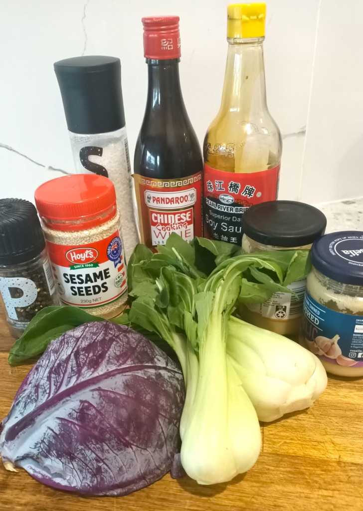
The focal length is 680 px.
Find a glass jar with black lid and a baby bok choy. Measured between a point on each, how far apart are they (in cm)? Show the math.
Glass jar with black lid: pixel (280, 237), depth ≈ 54.3 cm
Baby bok choy: pixel (223, 350), depth ≈ 50.7 cm
Difference in the image plane ≈ 9.8 cm
Depth difference = 54.3 − 50.7 = 3.6 cm
Straight-line distance = √(difference in the image plane² + depth difference²) = √(9.8² + 3.6²) = 10.4 cm
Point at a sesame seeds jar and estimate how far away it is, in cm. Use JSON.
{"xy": [84, 242], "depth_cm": 56.0}
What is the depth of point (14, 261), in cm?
55.1
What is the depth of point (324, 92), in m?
0.72
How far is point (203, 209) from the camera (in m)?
0.64
